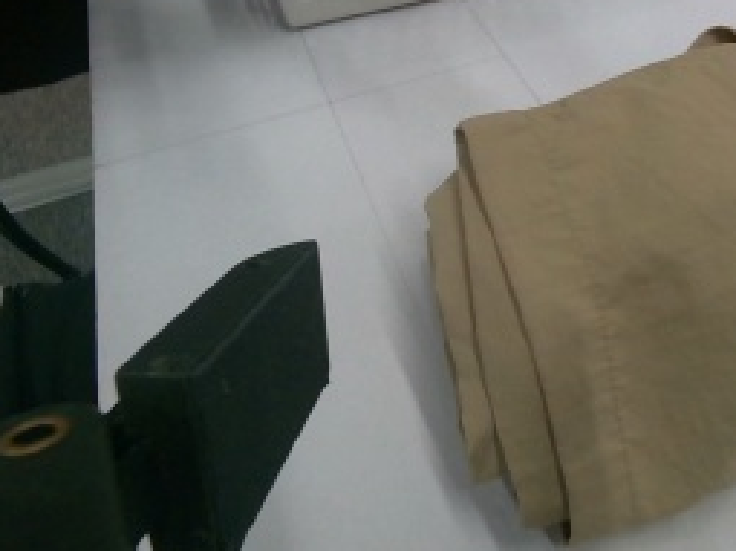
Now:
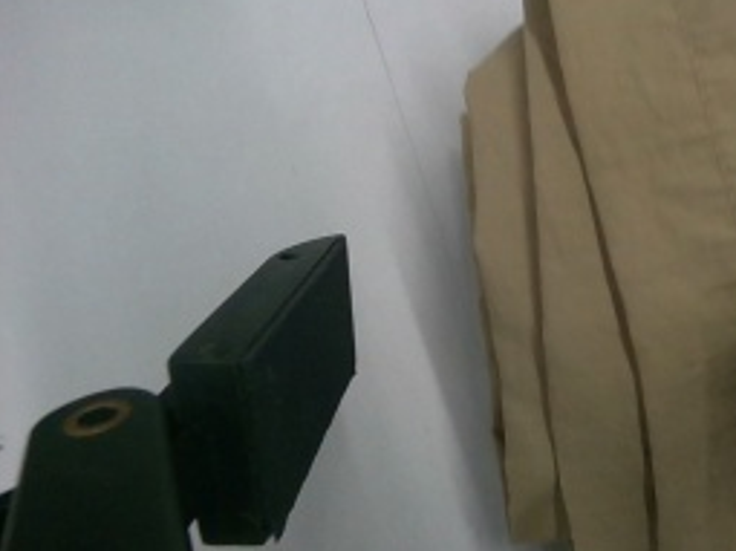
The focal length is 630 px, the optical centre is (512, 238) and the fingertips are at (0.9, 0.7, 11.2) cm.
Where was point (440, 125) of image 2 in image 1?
[412, 241]
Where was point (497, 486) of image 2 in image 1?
[461, 447]
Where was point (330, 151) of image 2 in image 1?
[337, 264]
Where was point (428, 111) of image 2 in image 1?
[404, 233]
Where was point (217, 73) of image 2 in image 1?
[254, 221]
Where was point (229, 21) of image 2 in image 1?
[261, 187]
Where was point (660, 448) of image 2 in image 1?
[550, 390]
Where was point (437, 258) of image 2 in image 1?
[415, 326]
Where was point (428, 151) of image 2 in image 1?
[406, 259]
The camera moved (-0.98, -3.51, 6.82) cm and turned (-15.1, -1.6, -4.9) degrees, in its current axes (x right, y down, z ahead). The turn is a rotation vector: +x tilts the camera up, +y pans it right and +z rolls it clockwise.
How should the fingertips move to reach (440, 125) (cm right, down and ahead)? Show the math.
In image 1: (412, 241)
Lens distortion: small
Without the rotation = (412, 241) rotated by (15.1, 1.6, 4.9) degrees = (434, 64)
Shift in y = 64 - 125 = -61 px
Pixels from centre = 64 - 238 = -174 px
Depth = (focal length × move down - pixels from centre × move ahead) / shift = (630 × (-3.51) - (-174) × 6.82) / (-61) = (-2211.3 - (-1186.68)) / (-61) = -1024.62 / (-61) = 16.8 cm
Right of the camera = (x - centre x) × depth / focal length = (440 - 512) × 16.8 / 630 = -1.9 cm
Down from the camera = (y - centre y) × depth / focal length = (125 - 238) × 16.8 / 630 = -3.0 cm
Offset = (right, down, depth) - fingertips = (-1.9, -3.0, 16.8) - (0.9, 0.7, 11.2) = (-2.8, -3.7, 5.6) cm
Between the fingers? no
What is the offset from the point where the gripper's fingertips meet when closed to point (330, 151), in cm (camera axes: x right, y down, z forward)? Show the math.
In image 1: (337, 264)
Lens distortion: small
Without the rotation = (337, 264) rotated by (15.1, 1.6, 4.9) degrees = (357, 81)
Shift in y = 81 - 151 = -70 px
Pixels from centre = 81 - 238 = -157 px
Depth = (focal length × move down - pixels from centre × move ahead) / shift = (630 × (-3.51) - (-157) × 6.82) / (-70) = (-2211.3 - (-1070.74)) / (-70) = -1140.56 / (-70) = 16.3 cm
Right of the camera = (x - centre x) × depth / focal length = (330 - 512) × 16.3 / 630 = -4.7 cm
Down from the camera = (y - centre y) × depth / focal length = (151 - 238) × 16.3 / 630 = -2.3 cm
Offset = (right, down, depth) - fingertips = (-4.7, -2.3, 16.3) - (0.9, 0.7, 11.2) = (-5.6, -3.0, 5.1) cm
Between the fingers? no
